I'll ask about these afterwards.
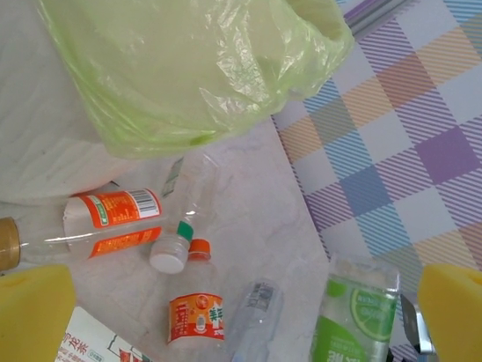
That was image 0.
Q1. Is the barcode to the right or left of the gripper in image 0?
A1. left

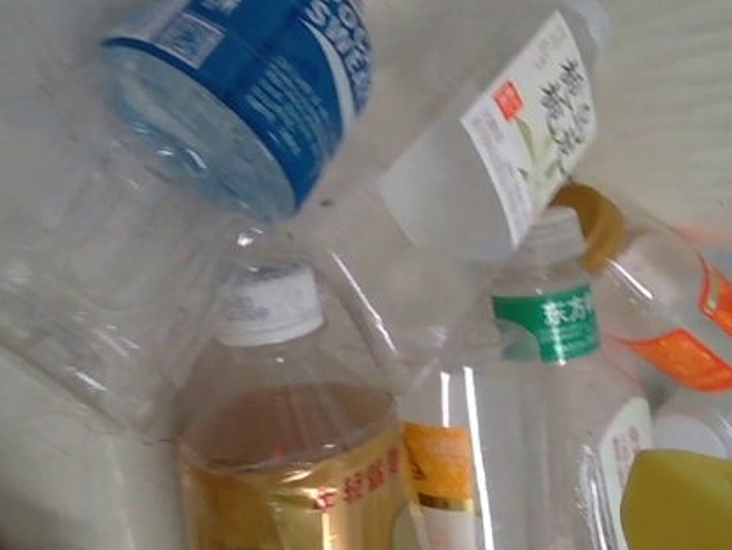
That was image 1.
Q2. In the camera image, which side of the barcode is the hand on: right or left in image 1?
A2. right

